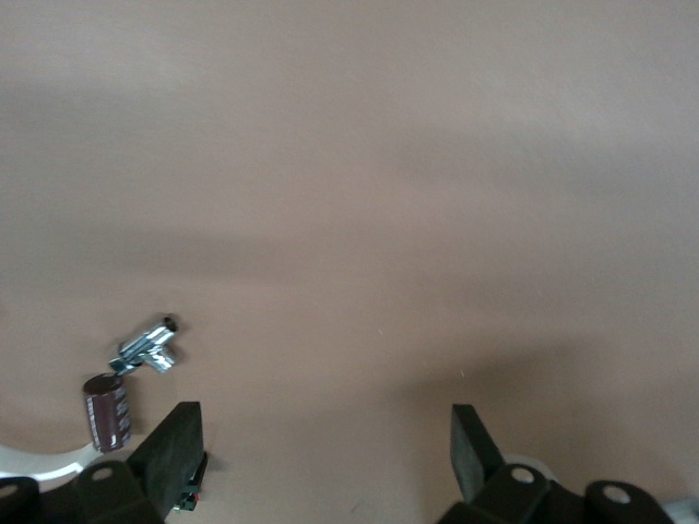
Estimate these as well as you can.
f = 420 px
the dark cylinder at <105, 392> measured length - 6.7 centimeters
